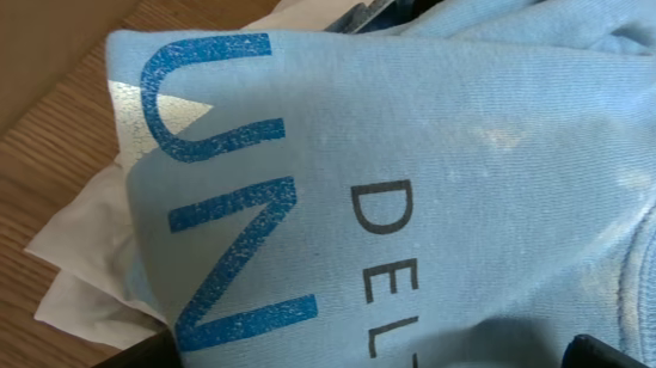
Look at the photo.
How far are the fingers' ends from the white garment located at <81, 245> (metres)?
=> Close to 0.189 m.
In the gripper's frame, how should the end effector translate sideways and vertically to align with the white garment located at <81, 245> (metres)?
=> It's 0.156 m left and 0.032 m down.
